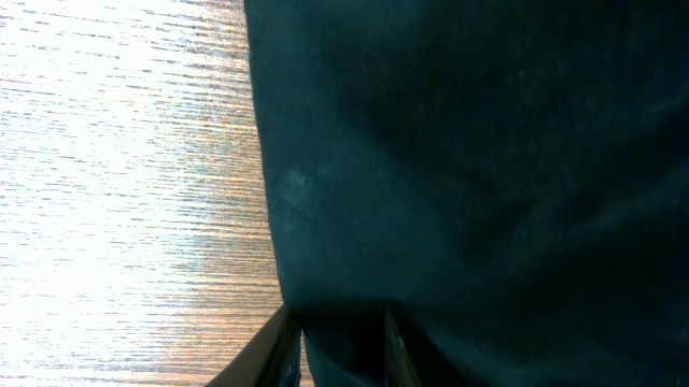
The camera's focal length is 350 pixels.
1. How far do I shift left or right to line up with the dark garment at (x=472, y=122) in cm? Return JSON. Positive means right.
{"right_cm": 3.5}
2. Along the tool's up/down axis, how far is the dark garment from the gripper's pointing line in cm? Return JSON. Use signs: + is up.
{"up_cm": 4.8}
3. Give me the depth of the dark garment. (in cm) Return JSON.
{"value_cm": 9.4}
